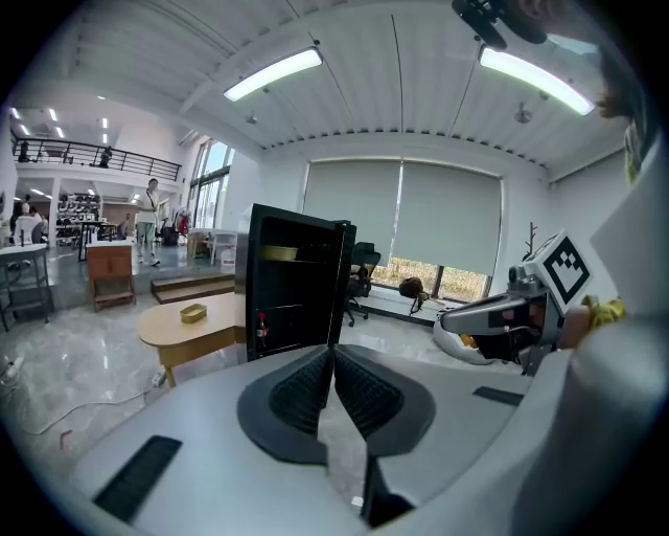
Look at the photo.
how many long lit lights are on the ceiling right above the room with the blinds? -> two
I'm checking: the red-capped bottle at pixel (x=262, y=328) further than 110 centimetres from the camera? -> Nope
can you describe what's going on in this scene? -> it's a bright indoor space with a shiny grey floor, seen past a gripper with two dark ribbed fingers. an open black cabinet stands by a light wooden table, with big windows and grey blinds behind it. on the left there's a person in light clothes standing in a larger open area with a railed upper level.
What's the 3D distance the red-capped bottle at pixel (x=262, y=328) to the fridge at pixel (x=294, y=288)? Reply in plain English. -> The red-capped bottle at pixel (x=262, y=328) and the fridge at pixel (x=294, y=288) are 22 centimetres apart.
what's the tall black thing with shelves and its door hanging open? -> a small fridge
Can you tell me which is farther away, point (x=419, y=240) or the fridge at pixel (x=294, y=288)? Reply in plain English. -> Out of point (x=419, y=240) and the fridge at pixel (x=294, y=288), the one further from the camera is point (x=419, y=240).
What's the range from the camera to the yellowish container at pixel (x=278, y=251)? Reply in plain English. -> In camera coordinates, the yellowish container at pixel (x=278, y=251) has a depth of 57 centimetres.
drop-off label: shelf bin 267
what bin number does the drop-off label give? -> the label says bin 267.
